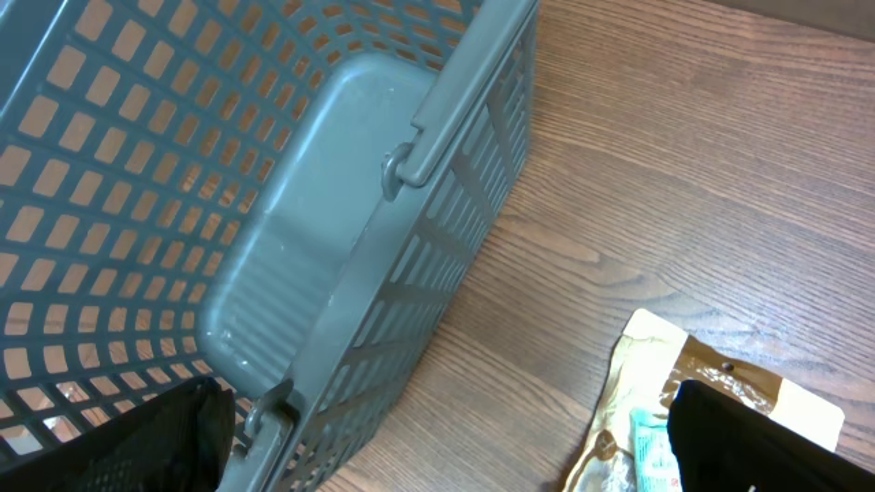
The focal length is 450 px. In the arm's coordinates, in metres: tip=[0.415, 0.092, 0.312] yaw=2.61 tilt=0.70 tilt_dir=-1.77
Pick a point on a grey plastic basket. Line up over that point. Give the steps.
Grey plastic basket: pixel (265, 148)
Spot straight below the gripper: (528, 354)
Offset right in the image ≈ -0.247 m
Offset up in the image ≈ 0.195 m
Image right, in the arm's axes = (cos(yaw), sin(yaw)) = (cos(2.61), sin(2.61)) = (-0.862, 0.507)
Image up, in the arm's axes = (-sin(yaw), cos(yaw)) = (-0.507, -0.862)
Move = offset right · image right + offset up · image up = -0.247 · (-0.862, 0.507) + 0.195 · (-0.507, -0.862) = (0.114, -0.293) m
Goal = tip + move = (0.415, 0.092) + (0.114, -0.293) = (0.529, -0.201) m
Distance to move = √(0.114² + (-0.293)²) = 0.314 m
Lined up before moving (within 0.02 m)? 0.314 ≥ 0.02, so no
